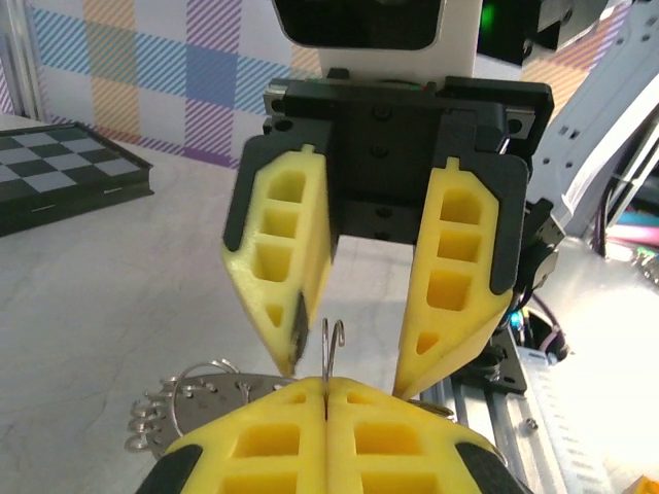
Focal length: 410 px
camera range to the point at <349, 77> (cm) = 14.5
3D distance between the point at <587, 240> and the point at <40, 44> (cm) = 100.1
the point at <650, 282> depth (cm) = 61.1
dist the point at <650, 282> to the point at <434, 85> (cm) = 67.1
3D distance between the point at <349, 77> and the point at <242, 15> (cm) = 57.6
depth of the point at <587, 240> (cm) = 68.8
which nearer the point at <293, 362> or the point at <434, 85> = point at <293, 362>
